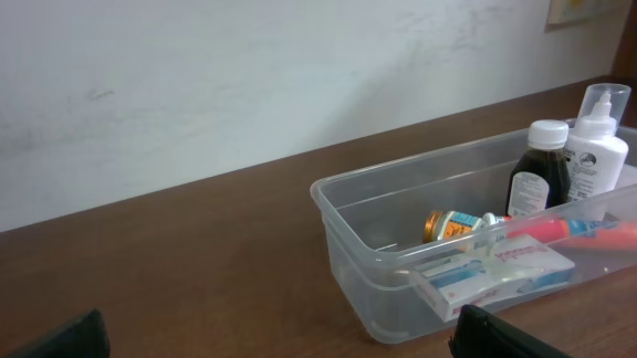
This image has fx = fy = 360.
Should the jaws be shifted right to match up with the dark bottle located at 540,180?
Yes.
Approach-axis distance from fingertips to the white cap located at 546,130, please. (in mm) No need to be exact. Digits only.
260
how far is the white bottle located at 594,150 away from the gripper tips
(in mm) No need to be exact. Digits only.
382
